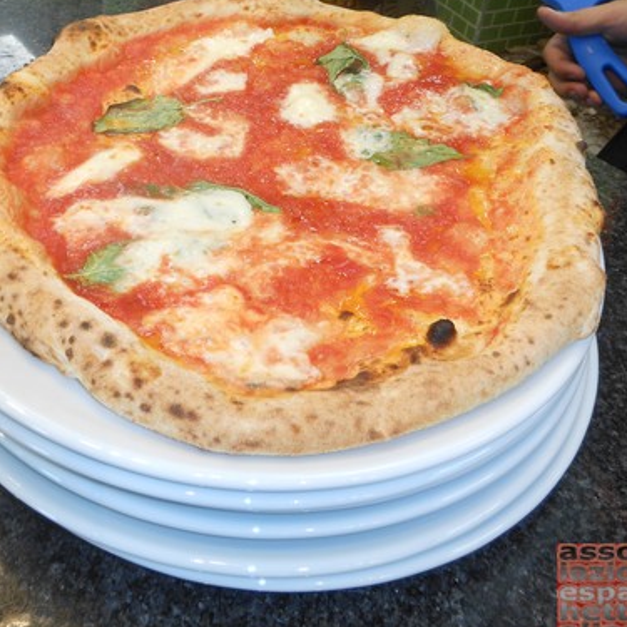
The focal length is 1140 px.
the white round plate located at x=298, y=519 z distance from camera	53.0 cm
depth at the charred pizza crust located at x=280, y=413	53.7 cm
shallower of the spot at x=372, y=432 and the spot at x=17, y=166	The spot at x=372, y=432
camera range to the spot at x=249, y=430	53.2 cm
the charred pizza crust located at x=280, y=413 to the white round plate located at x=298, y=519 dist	4.9 cm
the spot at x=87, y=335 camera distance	56.0 cm
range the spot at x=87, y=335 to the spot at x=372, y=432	14.6 cm
